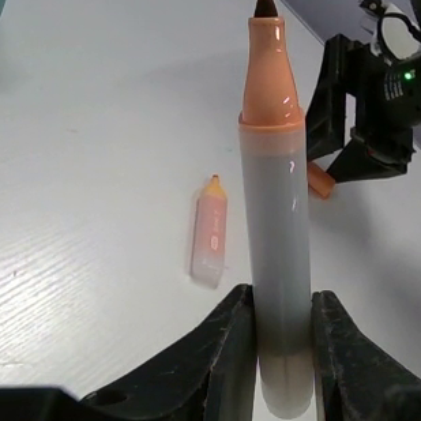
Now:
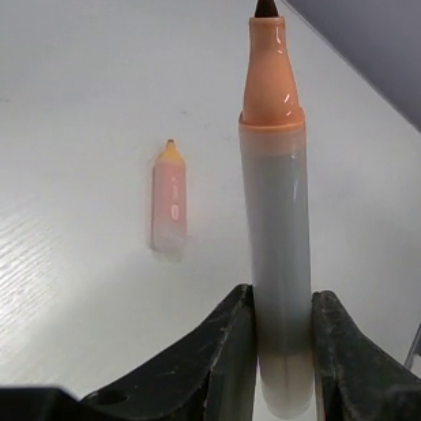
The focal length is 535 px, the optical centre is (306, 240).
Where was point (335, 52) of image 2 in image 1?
hidden
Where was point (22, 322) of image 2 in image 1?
[69, 333]
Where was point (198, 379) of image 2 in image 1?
on the gripper
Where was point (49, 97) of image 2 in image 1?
[110, 129]
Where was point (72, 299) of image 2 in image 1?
[115, 315]
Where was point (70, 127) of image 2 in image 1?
[126, 158]
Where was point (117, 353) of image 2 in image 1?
hidden
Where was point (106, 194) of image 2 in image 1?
[154, 221]
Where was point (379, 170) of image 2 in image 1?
[410, 217]
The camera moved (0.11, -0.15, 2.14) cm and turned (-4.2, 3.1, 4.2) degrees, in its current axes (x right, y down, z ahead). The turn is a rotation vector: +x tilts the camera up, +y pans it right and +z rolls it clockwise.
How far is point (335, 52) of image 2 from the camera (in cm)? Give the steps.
In image 1: hidden, so can't triangulate
Depth by eye ≈ 69.4 cm
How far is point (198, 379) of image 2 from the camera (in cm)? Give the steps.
In image 1: it moves with the camera, so can't triangulate
Depth by eye ≈ 8.3 cm
